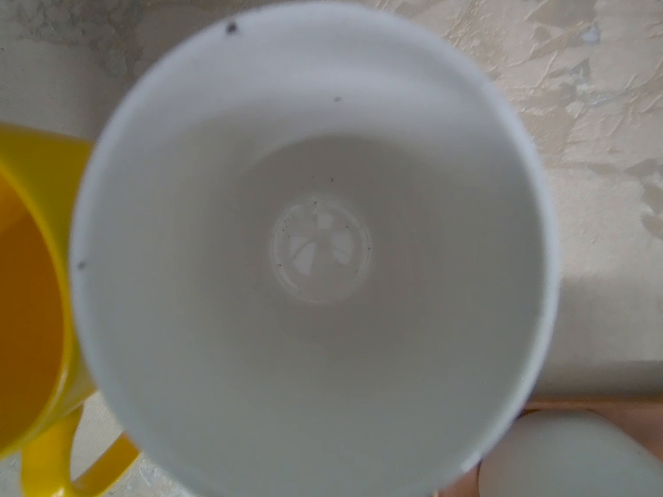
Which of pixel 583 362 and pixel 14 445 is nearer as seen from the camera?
pixel 14 445

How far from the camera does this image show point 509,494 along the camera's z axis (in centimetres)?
14.2

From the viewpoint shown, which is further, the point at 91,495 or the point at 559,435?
the point at 559,435

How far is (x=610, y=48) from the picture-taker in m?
0.139

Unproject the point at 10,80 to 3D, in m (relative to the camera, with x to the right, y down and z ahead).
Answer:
(-0.173, -0.085, 0.152)

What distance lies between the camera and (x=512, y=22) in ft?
0.455

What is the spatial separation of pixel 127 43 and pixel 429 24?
0.151 m

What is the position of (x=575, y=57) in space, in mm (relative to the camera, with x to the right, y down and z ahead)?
(114, -84, 140)

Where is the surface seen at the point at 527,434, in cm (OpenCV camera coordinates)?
(9.8, 8.7, 15.2)

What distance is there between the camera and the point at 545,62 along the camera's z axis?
14.1 cm

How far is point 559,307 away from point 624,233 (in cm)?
4.5

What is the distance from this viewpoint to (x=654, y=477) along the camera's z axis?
118mm

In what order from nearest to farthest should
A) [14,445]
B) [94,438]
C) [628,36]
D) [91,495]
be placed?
[14,445], [91,495], [628,36], [94,438]

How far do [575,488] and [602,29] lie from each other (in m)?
0.185

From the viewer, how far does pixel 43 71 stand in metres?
0.150

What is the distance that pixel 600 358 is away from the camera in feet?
0.526

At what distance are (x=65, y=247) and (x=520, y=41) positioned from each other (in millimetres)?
189

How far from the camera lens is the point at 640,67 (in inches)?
5.50

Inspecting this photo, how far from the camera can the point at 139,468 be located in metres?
0.183

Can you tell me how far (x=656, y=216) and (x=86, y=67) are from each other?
0.297 meters

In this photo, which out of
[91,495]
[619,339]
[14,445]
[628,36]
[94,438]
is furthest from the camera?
[94,438]

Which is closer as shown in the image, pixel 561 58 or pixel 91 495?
pixel 91 495

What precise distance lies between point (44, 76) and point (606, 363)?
1.082 feet
